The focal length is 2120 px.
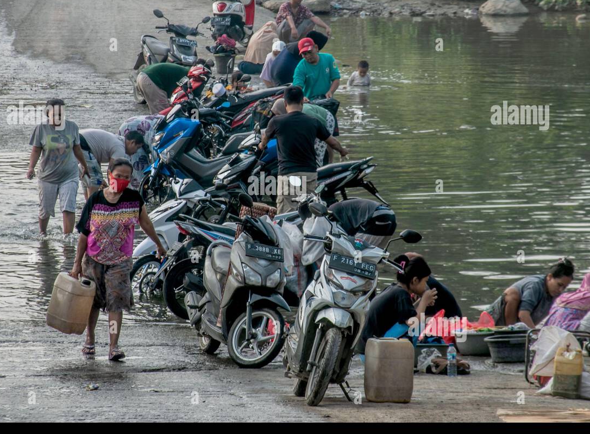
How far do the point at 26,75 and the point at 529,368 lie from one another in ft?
99.3

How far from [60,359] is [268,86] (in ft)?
68.3

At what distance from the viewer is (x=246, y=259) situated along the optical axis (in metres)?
16.0

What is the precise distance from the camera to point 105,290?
16333 millimetres

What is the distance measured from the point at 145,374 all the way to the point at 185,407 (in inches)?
80.5

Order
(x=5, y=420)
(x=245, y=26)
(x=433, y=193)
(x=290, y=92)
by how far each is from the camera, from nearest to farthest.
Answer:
(x=5, y=420) < (x=290, y=92) < (x=433, y=193) < (x=245, y=26)

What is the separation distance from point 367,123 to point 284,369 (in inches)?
798

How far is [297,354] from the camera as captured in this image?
14.2 metres

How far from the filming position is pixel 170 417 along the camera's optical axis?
1281cm

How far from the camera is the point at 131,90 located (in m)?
42.2

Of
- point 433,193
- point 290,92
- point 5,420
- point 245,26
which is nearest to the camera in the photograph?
point 5,420

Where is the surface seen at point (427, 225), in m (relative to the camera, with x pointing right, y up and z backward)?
(1.51, -0.09, -24.23)

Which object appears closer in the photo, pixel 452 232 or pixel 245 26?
pixel 452 232

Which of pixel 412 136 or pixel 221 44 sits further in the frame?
pixel 221 44

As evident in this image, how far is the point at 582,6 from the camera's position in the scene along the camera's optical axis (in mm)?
73820

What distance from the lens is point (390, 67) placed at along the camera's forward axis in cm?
4904

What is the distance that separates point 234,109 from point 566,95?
11273 mm

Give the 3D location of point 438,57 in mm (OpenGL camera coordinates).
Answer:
(3508, 3887, -51678)

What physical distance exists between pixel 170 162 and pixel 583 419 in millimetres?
13154

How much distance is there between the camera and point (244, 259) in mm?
15983

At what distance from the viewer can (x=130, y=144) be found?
2378 centimetres

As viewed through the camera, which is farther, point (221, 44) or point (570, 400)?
point (221, 44)

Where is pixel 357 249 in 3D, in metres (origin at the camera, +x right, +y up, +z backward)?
(0.42, -0.21, -14.15)
